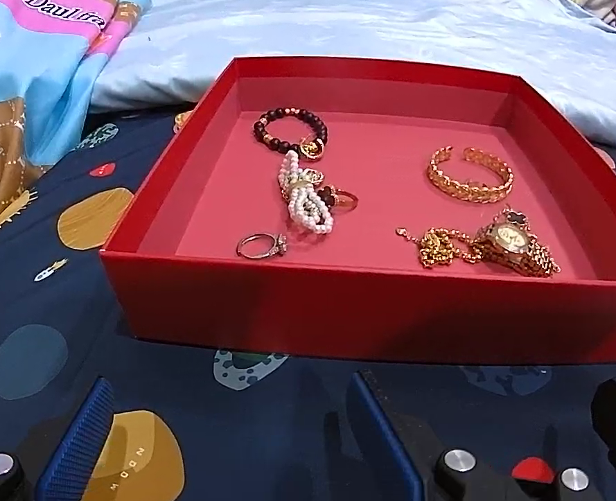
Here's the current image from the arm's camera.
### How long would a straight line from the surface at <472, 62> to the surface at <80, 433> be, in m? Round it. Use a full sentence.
The surface at <80, 433> lies at a distance from the surface at <472, 62> of about 0.42 m.

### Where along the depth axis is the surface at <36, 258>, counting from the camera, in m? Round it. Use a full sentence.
The camera is separated from the surface at <36, 258> by 0.21 m.

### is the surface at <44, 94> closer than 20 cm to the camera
no

